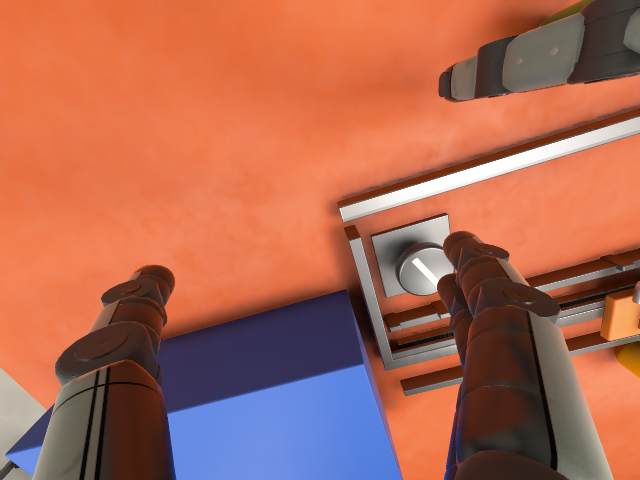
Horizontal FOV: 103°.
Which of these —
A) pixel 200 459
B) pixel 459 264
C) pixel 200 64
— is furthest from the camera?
pixel 200 459

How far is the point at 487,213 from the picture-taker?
32.5 centimetres

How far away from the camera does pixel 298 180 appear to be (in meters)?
0.301

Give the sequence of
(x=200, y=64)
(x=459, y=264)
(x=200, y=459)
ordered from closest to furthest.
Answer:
(x=459, y=264) < (x=200, y=64) < (x=200, y=459)

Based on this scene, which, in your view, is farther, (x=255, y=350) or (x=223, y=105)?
(x=255, y=350)

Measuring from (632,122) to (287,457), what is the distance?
52.0cm

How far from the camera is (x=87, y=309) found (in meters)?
0.358

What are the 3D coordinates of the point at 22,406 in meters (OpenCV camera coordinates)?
(-1.775, 0.993, 1.510)

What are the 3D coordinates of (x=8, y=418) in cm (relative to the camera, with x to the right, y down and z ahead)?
(-190.0, 108.9, 154.4)

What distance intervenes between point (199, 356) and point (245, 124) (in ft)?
0.942

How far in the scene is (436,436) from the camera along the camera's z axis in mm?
496

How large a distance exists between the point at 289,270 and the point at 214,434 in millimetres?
196

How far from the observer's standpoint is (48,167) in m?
0.286

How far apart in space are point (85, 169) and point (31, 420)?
2.303 meters

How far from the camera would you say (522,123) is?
0.938ft

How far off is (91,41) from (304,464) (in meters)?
0.501

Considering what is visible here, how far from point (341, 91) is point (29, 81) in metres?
0.316

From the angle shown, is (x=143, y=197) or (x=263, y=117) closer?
(x=263, y=117)

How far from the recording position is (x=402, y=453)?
513mm

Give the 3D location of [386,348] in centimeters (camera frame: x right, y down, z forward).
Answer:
(9.1, 14.8, 34.6)

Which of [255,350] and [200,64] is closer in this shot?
[200,64]

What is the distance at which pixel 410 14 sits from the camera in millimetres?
245

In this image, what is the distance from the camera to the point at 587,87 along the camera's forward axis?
27.5 centimetres
